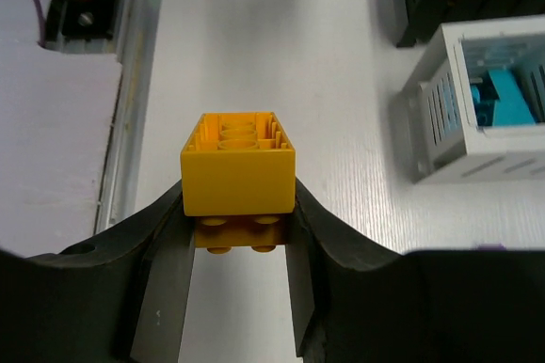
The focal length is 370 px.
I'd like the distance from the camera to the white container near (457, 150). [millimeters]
280 millimeters.

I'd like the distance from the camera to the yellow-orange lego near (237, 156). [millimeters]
102 millimeters.

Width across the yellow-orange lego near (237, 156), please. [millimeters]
31 millimeters.

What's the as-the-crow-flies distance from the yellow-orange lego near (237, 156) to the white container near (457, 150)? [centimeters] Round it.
24 centimeters.

